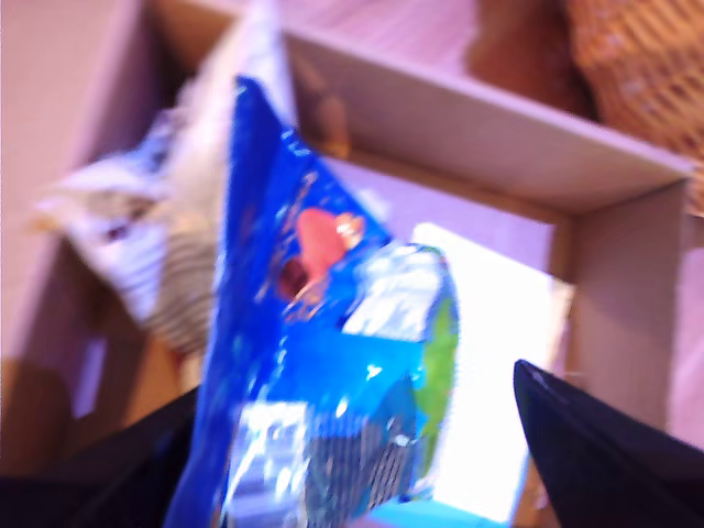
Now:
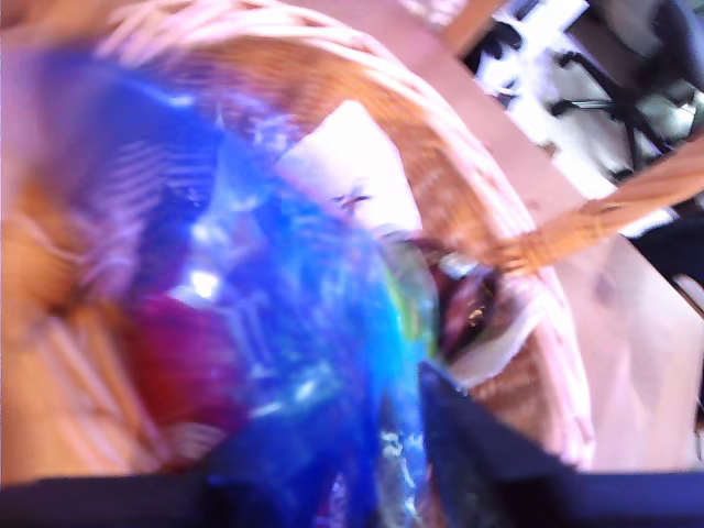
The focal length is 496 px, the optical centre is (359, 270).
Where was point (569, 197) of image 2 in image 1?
out of view
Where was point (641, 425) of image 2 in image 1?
out of view
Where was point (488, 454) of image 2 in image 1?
on the gripper
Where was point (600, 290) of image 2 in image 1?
out of view
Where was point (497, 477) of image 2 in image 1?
on the gripper
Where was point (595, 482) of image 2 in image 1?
on the gripper
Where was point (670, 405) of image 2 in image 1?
out of view
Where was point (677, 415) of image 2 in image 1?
out of view
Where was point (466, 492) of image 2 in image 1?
on the gripper
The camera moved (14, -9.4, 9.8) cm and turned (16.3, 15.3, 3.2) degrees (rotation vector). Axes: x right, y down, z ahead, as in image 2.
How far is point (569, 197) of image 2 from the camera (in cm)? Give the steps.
In image 1: out of view, so can't triangulate
Estimated depth ≈ 44.9 cm
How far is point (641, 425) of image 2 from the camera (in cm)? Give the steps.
In image 1: out of view, so can't triangulate
Estimated depth ≈ 36.9 cm
